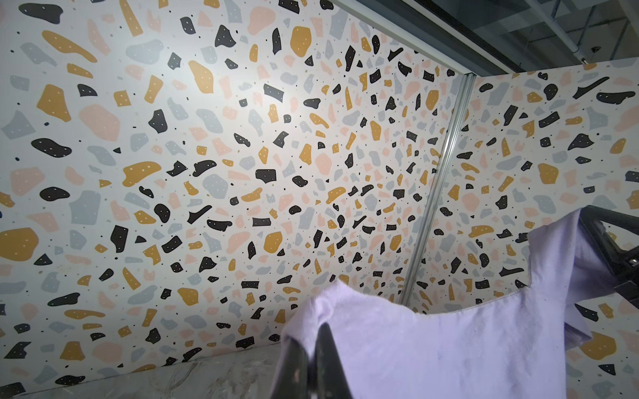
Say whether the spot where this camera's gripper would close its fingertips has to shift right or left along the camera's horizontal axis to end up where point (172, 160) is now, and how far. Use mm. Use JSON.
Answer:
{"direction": "left", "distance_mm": 315}

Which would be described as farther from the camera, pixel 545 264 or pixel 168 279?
pixel 168 279

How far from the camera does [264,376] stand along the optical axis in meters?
0.621

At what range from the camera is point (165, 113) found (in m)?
0.469

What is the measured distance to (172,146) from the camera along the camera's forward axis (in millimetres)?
489

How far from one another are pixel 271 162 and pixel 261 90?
0.531ft

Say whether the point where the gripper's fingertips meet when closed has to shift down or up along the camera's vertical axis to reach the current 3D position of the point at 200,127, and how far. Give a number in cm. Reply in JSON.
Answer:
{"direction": "up", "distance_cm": 22.2}

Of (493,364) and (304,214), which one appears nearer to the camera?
(493,364)

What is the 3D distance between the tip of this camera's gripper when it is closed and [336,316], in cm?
3.9

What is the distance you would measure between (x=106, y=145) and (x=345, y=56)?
58.9 cm

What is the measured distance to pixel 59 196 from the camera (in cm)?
42.9

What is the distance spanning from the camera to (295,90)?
577mm

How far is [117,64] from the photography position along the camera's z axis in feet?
1.370

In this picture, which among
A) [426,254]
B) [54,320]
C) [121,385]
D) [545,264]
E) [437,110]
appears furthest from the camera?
[426,254]

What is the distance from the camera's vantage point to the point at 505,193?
0.714 meters

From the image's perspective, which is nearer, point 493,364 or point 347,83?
point 493,364

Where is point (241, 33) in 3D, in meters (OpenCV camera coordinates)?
(-0.163, -0.362, 0.493)

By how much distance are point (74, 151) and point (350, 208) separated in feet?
2.185

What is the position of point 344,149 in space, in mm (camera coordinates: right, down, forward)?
(89, -169, 685)

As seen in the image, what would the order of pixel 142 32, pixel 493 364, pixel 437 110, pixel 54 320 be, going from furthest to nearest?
1. pixel 437 110
2. pixel 54 320
3. pixel 142 32
4. pixel 493 364

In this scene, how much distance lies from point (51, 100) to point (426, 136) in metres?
0.961

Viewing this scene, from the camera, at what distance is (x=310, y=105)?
0.605 metres

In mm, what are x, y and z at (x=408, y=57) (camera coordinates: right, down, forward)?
(289, -441, 697)

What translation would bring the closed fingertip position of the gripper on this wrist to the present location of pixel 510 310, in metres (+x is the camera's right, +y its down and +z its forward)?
(0.195, 0.043, 0.129)

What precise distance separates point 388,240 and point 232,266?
1.857ft

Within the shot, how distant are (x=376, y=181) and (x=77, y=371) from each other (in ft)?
3.004

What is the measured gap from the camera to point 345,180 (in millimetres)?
715
